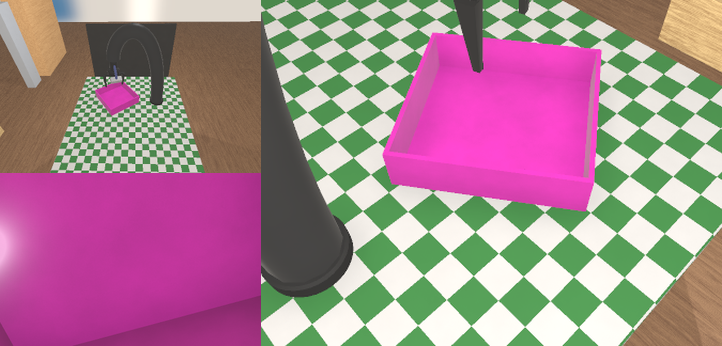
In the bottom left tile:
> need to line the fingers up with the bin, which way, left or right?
Left for the bin.
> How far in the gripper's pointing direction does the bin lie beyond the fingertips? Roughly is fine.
Approx. 0.12m.
